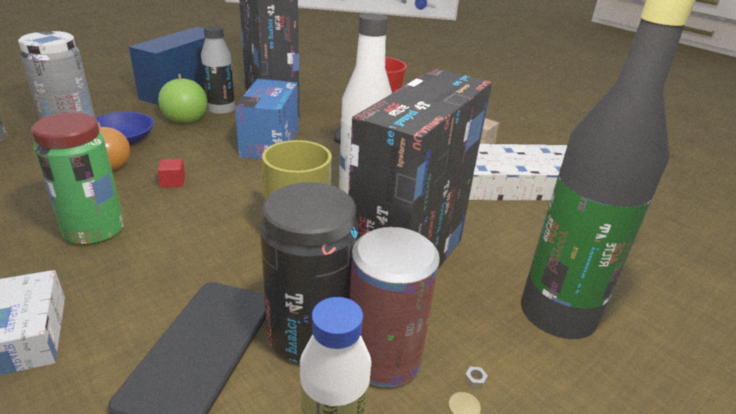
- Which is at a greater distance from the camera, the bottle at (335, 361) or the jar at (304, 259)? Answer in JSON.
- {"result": "jar"}
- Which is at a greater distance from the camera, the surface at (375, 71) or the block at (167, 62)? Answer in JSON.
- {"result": "block at (167, 62)"}
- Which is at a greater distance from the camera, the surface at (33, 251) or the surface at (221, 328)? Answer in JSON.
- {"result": "surface at (33, 251)"}
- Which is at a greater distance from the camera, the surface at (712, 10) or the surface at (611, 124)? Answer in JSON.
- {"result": "surface at (712, 10)"}
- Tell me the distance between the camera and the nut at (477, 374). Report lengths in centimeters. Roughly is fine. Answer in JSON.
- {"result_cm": 45}
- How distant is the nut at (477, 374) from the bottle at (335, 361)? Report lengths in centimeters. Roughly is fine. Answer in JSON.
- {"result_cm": 19}
